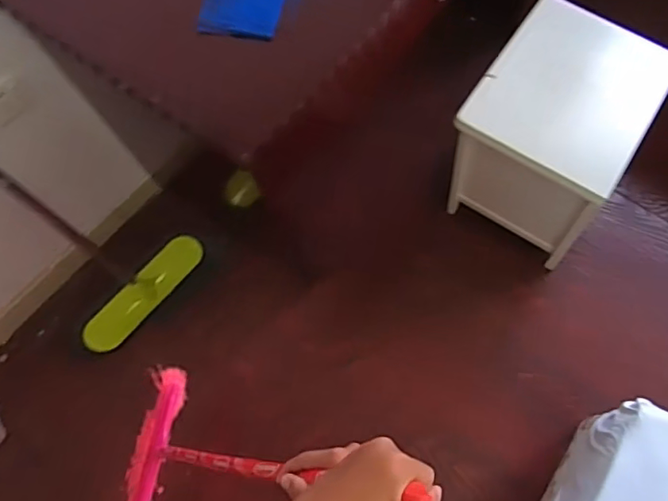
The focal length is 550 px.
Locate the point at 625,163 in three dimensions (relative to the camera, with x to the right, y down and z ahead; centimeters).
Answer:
(64.3, -19.1, 111.3)

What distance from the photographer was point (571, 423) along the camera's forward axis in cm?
136.8

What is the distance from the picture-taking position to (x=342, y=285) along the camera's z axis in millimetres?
1609

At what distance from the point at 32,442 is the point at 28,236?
532mm

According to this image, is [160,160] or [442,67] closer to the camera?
[442,67]

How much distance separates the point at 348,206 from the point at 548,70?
0.668 m

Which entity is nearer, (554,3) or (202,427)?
(554,3)

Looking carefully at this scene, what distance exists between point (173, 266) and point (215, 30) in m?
0.814

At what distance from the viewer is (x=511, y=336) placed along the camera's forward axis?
1.510 meters

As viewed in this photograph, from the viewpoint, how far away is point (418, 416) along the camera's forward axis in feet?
4.991

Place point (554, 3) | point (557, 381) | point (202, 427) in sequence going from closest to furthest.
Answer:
point (554, 3)
point (557, 381)
point (202, 427)

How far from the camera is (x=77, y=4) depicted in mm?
1195

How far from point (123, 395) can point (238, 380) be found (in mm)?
326

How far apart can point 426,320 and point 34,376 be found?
1.055 metres

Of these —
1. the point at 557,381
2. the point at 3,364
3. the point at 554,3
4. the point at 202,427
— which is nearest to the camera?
the point at 554,3

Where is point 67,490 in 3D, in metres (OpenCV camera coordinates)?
(-0.673, 0.624, 1.605)

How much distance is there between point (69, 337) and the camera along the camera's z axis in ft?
5.300

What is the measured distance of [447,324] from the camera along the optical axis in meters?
1.576

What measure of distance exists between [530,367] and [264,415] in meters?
0.727

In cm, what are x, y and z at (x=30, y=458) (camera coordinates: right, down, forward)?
(-75.5, 53.2, 159.5)

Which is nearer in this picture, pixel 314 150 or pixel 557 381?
pixel 557 381

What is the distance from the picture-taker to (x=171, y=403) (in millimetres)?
1294

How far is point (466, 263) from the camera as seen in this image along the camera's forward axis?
62.60 inches
